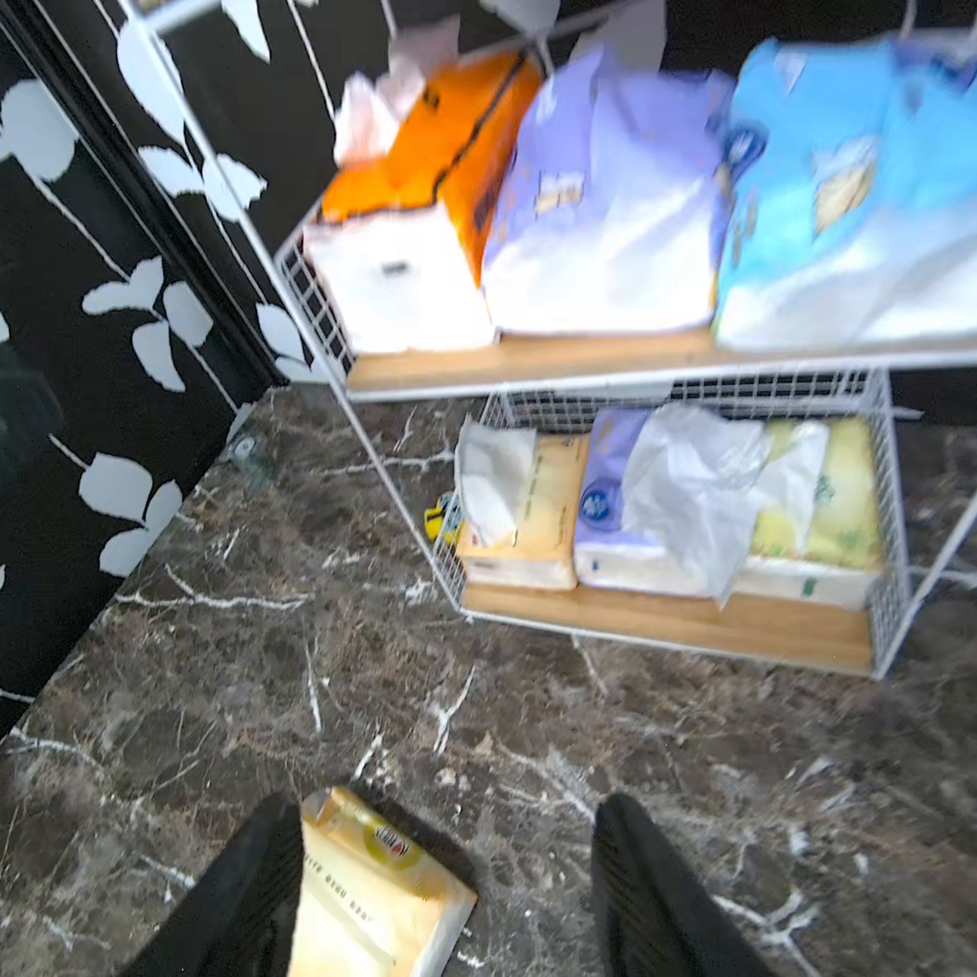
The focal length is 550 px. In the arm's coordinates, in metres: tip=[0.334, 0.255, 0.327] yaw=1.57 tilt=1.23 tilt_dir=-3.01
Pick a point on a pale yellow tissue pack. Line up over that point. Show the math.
Pale yellow tissue pack: pixel (830, 575)
Where the gripper would land: (621, 976)
Offset right in the picture ≈ 0.173 m
Offset up in the picture ≈ 0.181 m
Picture right, in the arm's axes = (cos(yaw), sin(yaw)) = (cos(1.57), sin(1.57)) = (0.001, 1.000)
Picture up, in the arm's axes = (-sin(yaw), cos(yaw)) = (-1.000, 0.001)
Move = offset right × picture right + offset up × picture up = 0.173 × (0.001, 1.000) + 0.181 × (-1.000, 0.001) = (-0.181, 0.173) m
Goal = tip + move = (0.334, 0.255) + (-0.181, 0.173) = (0.153, 0.428) m
Length of the move = √((-0.181)² + 0.173²) = 0.250 m
Already lined up (within 0.02 m)? 0.250 ≥ 0.02, so no
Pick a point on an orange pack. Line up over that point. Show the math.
Orange pack: pixel (444, 164)
Where the gripper would land: (621, 976)
Offset right in the picture ≈ 0.004 m
Offset up in the picture ≈ 0.246 m
Picture right, in the arm's axes = (cos(yaw), sin(yaw)) = (cos(1.57), sin(1.57)) = (0.001, 1.000)
Picture up, in the arm's axes = (-sin(yaw), cos(yaw)) = (-1.000, 0.001)
Move = offset right × picture right + offset up × picture up = 0.004 × (0.001, 1.000) + 0.246 × (-1.000, 0.001) = (-0.246, 0.004) m
Goal = tip + move = (0.334, 0.255) + (-0.246, 0.004) = (0.088, 0.259) m
Length of the move = √((-0.246)² + 0.004²) = 0.246 m
Already lined up (within 0.02 m)? 0.246 ≥ 0.02, so no
